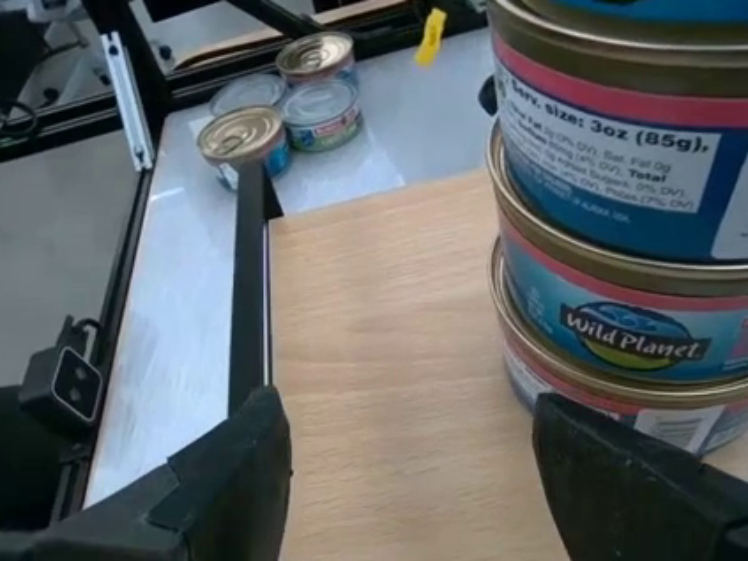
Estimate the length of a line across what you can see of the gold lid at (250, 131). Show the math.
Actual size ≈ 8.3 cm
Edge pixels: (199, 144), (281, 124)
Size in the image = √((281 − 199)² + (144 − 124)²) = 84 px
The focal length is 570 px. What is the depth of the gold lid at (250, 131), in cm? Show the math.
Depth = focal length × actual size ÷ size in the image = 570 × 8.3 ÷ 84 = 56.3 cm
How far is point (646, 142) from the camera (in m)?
0.09
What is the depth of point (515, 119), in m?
0.11
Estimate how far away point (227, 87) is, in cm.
64.6
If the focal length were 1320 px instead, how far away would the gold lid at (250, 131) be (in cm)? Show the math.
Depth = focal length × actual size ÷ size in the image = 1320 × 8.3 ÷ 84 = 130.4 cm
